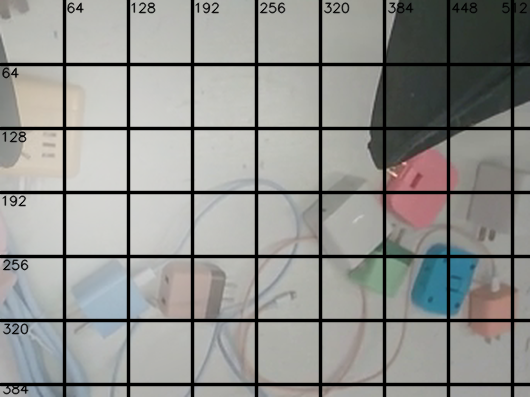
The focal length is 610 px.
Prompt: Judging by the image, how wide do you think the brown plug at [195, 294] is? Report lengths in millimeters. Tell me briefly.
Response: The brown plug at [195, 294] has a width of 49 millimetres.

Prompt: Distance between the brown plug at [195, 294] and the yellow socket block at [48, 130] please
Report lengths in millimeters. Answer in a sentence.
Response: From the brown plug at [195, 294] to the yellow socket block at [48, 130] it is 173 millimetres.

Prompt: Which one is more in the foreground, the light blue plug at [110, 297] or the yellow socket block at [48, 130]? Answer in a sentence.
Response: Between the light blue plug at [110, 297] and the yellow socket block at [48, 130], the one closer to the camera is the yellow socket block.

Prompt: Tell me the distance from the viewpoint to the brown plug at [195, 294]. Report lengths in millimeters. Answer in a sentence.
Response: The z-distance from the camera to the brown plug at [195, 294] is 464 millimetres.

